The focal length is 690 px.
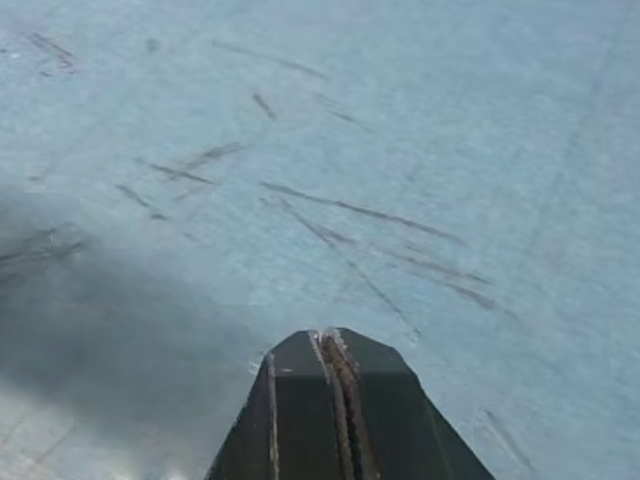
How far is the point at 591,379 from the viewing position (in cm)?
14.4

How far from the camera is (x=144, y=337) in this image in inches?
5.29

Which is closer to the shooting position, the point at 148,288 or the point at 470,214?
the point at 148,288

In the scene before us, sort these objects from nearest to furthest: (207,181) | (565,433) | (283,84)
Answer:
(565,433) < (207,181) < (283,84)

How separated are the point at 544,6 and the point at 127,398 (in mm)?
177

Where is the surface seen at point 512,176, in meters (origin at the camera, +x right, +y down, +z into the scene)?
(0.047, -0.015, 0.178)

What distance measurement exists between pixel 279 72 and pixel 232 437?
0.131 meters

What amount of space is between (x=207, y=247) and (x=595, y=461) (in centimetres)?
8.7

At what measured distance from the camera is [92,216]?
15.1cm

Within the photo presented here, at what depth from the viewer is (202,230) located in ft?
0.503

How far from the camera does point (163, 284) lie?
143 millimetres

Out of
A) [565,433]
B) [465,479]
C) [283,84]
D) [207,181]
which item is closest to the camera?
[465,479]

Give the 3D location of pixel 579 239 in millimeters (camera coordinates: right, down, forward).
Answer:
(59, 0, 168)

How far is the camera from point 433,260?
0.517 ft

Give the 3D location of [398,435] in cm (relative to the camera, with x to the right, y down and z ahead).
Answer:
(0.8, 2.0, 7.2)

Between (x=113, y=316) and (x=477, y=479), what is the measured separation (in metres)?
0.088

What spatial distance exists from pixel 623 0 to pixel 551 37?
0.036 metres

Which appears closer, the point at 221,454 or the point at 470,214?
the point at 221,454

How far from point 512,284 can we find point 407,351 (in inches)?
1.22

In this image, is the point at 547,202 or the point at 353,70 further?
the point at 353,70

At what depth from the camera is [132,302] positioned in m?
0.139

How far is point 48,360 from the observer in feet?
0.420

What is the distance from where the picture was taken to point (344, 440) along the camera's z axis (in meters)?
0.071
